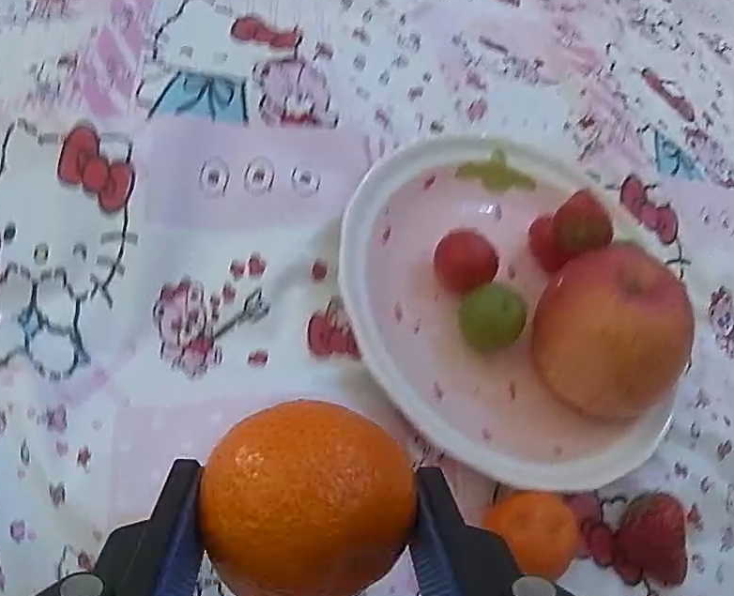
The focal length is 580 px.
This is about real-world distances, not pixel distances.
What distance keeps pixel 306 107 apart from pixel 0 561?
0.261 m

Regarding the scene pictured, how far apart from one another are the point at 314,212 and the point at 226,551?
20.5cm

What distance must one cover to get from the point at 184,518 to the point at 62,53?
0.283 meters

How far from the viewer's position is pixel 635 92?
39.9cm

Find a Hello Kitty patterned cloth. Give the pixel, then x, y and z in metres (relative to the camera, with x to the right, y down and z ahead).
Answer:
(77, 256), at (-0.131, -0.020, 0.240)

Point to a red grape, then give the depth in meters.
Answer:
(464,258), 0.278 meters

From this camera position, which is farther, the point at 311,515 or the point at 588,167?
the point at 588,167

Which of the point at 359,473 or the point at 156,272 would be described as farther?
the point at 156,272

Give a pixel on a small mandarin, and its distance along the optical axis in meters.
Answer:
[532, 530], 0.209 meters

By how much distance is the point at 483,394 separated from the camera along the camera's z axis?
271 mm

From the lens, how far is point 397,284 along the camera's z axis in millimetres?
285

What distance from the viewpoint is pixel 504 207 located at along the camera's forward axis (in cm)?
33.0

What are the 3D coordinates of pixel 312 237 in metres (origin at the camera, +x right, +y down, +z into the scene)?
(-0.026, -0.029, 0.274)

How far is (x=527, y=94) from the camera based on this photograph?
1.216ft

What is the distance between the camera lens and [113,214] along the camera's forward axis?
0.248m

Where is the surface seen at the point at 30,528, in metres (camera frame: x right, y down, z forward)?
(-0.121, 0.084, 0.172)

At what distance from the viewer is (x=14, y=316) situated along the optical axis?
222mm

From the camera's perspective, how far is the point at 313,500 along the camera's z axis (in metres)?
0.096

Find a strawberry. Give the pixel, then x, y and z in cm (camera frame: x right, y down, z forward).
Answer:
(651, 536), at (13.2, 10.4, 22.4)

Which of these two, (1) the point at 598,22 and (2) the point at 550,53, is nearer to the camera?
(2) the point at 550,53

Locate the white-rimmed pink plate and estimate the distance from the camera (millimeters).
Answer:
(400,378), 240 millimeters

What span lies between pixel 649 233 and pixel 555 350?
0.141 m

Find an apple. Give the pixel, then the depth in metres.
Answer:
(613, 332), 0.232 metres
